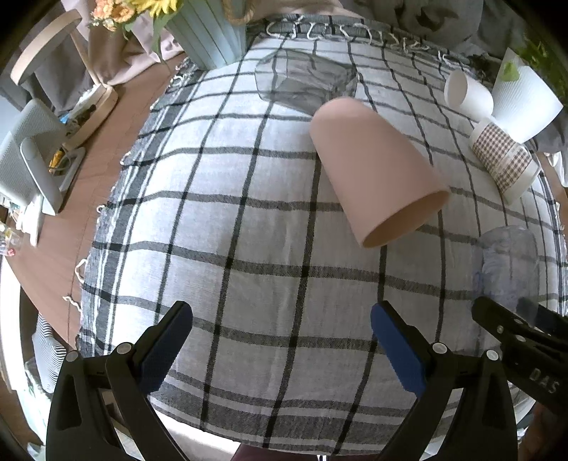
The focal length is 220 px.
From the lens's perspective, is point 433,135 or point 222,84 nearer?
point 433,135

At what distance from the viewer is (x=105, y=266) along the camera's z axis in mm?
182

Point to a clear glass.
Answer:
[305, 84]

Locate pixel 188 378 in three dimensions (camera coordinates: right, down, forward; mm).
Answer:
(-78, 115, 144)

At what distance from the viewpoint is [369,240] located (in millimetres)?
151

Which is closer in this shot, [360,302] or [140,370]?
[140,370]

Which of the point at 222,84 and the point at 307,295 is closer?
the point at 307,295

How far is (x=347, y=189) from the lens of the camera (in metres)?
0.132

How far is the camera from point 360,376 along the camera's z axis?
0.439 ft

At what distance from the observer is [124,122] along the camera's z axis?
267 millimetres

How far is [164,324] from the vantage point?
0.079 m

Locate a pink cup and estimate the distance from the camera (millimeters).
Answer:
(373, 170), 113 millimeters

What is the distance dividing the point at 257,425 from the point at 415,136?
12.64 inches

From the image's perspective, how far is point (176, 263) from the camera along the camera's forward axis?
0.571 ft

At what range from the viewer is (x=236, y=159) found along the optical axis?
0.651 ft

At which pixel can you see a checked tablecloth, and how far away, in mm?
(212,212), 184 mm

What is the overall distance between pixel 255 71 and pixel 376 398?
322mm

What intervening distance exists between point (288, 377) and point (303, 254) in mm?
96

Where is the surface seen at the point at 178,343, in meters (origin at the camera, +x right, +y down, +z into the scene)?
(-0.047, 0.047, 0.084)

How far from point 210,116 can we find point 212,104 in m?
0.026
